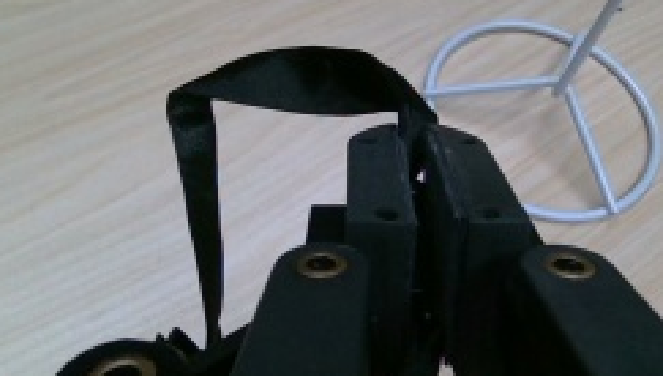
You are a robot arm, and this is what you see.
Operator: Please give distance of the spot at pixel (x=519, y=53) from the spot at pixel (x=91, y=94). Report lengths in inches.
Robot: Around 9.5 inches.
Operator: what depth is the spot at pixel (x=296, y=118) at
Report lengths in inches.
Robot: Around 12.3 inches.
Operator: I'd like to know the distance between the spot at pixel (x=296, y=118) and the spot at pixel (x=137, y=271). Report lengths in inches.
Robot: Around 4.3 inches.
Operator: Given 30 inches, is the spot at pixel (x=85, y=14) nearer the camera than that? Write 1 for yes and 0 for no.
Robot: 1
Operator: From the camera, how far is the spot at pixel (x=137, y=271)? Report lengths in inches.
Robot: Around 10.4 inches.
Operator: the depth at the spot at pixel (x=519, y=53)? Report lengths in inches.
Robot: Around 13.8 inches.
